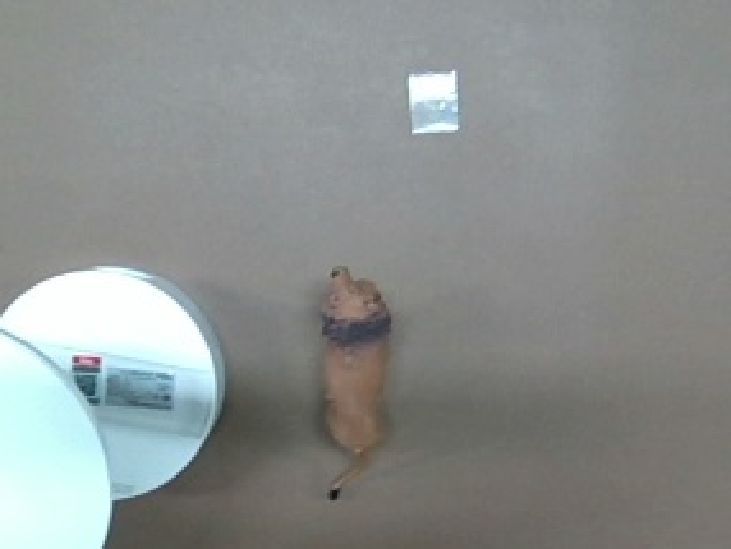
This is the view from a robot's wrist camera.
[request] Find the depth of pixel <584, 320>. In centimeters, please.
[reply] 52.8 cm or so.
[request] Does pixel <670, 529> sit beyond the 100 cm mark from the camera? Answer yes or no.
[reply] no
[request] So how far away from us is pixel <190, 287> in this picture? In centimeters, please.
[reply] Looks like 52.4 cm.
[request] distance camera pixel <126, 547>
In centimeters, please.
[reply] It's about 53.2 cm away.
